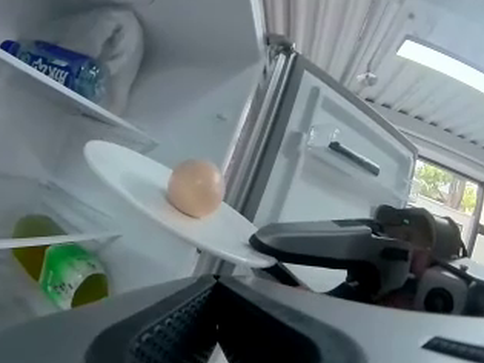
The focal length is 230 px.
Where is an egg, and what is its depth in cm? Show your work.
Position in the image: (195, 188)
Opposite edges: (168, 189), (223, 189)
Size in the image = 223 - 168 = 55 px
True size: about 3.8 cm
Depth = focal length * true size / size in the image = 230 * 3.8 / 55 = 15.9 cm
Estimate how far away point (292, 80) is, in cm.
41.7
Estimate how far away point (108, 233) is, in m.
0.41
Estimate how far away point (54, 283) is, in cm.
34.4
